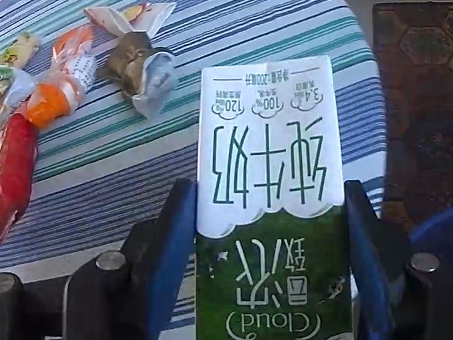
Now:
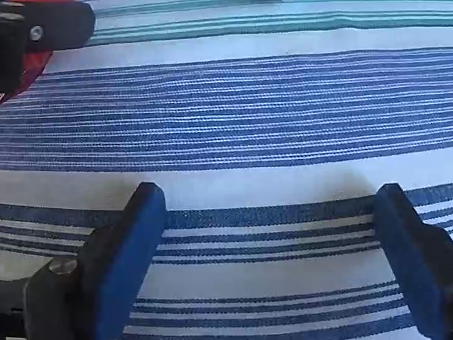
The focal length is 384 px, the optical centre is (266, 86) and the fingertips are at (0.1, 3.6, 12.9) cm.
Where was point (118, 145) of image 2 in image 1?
[77, 236]
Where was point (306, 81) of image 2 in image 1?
[171, 171]
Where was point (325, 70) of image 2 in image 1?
[182, 160]
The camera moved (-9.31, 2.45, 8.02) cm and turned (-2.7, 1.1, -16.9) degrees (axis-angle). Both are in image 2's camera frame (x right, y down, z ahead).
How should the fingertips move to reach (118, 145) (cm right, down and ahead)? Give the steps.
Match in image 1: (77, 236)
Lens distortion: too large to triangulate
Estimated depth ≈ 13.6 cm
Right of the camera ≈ -5.6 cm
Down from the camera ≈ 2.2 cm
From the fingertips = (right, down, depth) - fingertips = (-5.6, 2.2, 13.6) - (0.1, 3.6, 12.9) = (-5.7, -1.4, 0.7) cm
Between the fingers? no
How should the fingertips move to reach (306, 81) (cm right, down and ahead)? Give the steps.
Match in image 1: (171, 171)
Lens distortion: small
With the camera's turn undone = (171, 171) rotated by (2.7, -1.1, 16.9) degrees = (146, 121)
Disparity in x = 146 - 306 = -160 px
Pixels from centre = 146 - 266 = -120 px
Depth = (focal length × move right - pixels from centre × move ahead) / disparity = (384 × (-9.31) - (-120) × 8.02) / (-160) = (-3575.04 - (-962.4)) / (-160) = -2612.64 / (-160) = 16.3 cm
Right of the camera = (x - centre x) × depth / focal length = (306 - 266) × 16.3 / 384 = 1.7 cm
Down from the camera = (y - centre y) × depth / focal length = (81 - 86) × 16.3 / 384 = -0.2 cm
From the fingertips = (right, down, depth) - fingertips = (1.7, -0.2, 16.3) - (0.1, 3.6, 12.9) = (1.6, -3.8, 3.4) cm
Between the fingers? no
